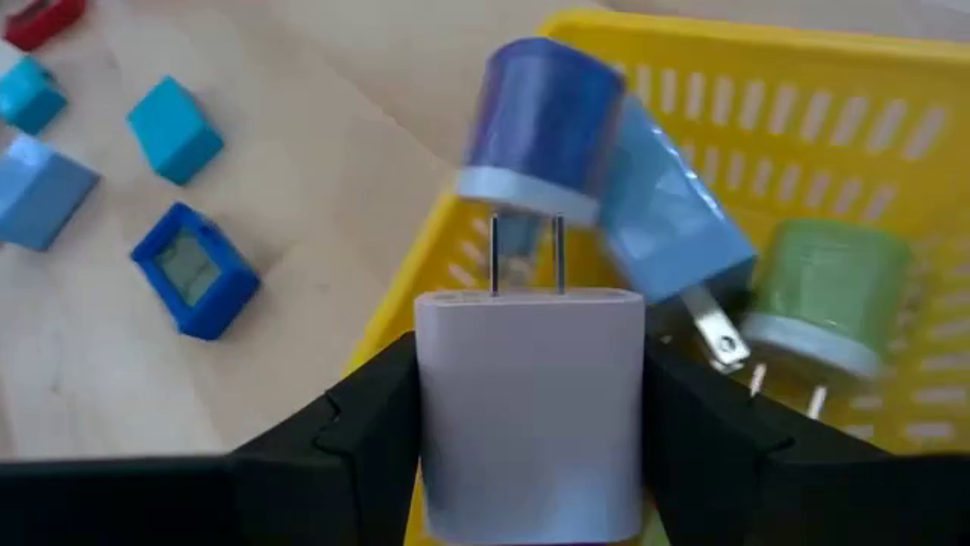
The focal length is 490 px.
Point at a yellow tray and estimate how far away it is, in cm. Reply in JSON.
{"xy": [816, 119], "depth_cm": 11.8}
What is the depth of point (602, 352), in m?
0.084
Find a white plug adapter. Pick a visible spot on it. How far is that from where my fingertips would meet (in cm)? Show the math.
Where the fingertips would meet: at (530, 352), depth ≈ 10.9 cm
White plug adapter: at (531, 355), depth ≈ 8.5 cm
Ahead = object depth - fingertip depth = 8.5 - 10.9 = -2.4 cm
Right of the fingertips ≈ -0.2 cm
Down from the fingertips ≈ -0.4 cm
Straight-line distance = √(ahead² + right² + down²) = √((-2.4)² + (-0.2)² + (-0.4)²) = 2.4 cm
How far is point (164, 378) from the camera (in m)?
0.212
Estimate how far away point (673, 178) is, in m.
0.113
